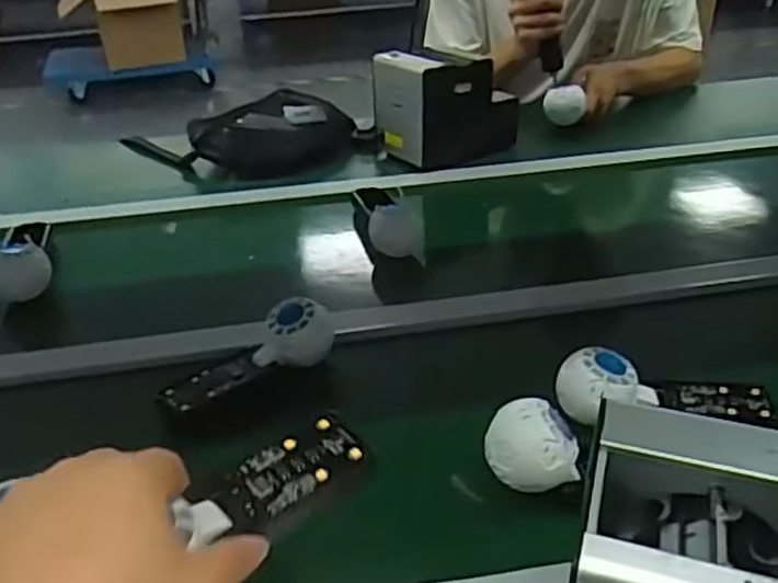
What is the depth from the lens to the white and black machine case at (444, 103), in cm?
113.4
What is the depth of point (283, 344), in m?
0.656
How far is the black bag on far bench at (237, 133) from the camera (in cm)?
118.1
